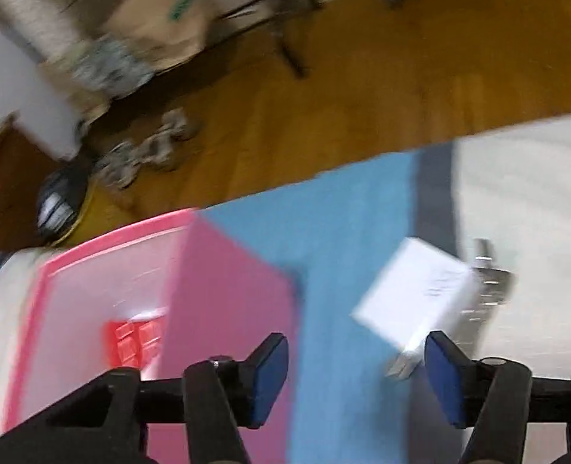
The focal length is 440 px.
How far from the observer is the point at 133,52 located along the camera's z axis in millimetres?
1343

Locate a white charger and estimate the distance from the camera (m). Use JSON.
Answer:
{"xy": [421, 293], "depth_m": 0.225}

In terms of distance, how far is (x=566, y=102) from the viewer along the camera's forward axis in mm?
739

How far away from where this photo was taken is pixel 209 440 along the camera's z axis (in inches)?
2.61

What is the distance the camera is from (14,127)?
3.572 ft

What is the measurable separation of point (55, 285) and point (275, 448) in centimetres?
23.9

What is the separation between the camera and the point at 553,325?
0.193 meters

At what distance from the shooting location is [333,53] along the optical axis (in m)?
1.223

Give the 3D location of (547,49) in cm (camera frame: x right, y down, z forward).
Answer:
(58.1, -43.0, 82.7)

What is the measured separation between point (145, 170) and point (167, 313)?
1.339 metres

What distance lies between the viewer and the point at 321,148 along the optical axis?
104.6 cm

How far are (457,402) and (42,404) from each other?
1.134 feet

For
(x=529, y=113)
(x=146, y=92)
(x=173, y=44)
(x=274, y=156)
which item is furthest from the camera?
(x=146, y=92)

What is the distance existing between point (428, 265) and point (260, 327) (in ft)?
0.337

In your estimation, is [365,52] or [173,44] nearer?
[365,52]

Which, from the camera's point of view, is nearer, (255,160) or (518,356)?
(518,356)

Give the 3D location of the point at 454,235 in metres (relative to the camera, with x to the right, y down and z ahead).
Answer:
(0.103, 0.002, 0.258)

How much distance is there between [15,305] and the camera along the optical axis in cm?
61.1
